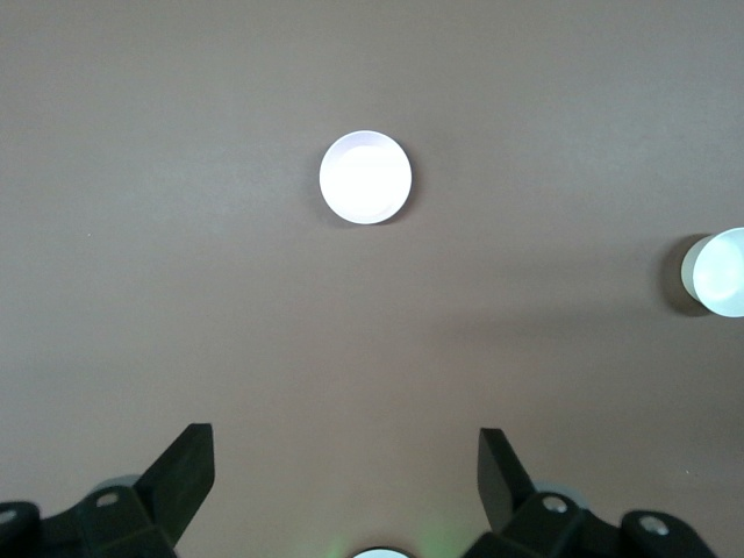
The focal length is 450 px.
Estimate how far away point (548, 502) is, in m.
0.11
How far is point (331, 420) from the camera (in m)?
0.68
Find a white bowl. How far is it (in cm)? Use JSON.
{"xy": [365, 167], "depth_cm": 62.3}
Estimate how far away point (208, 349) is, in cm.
67.3
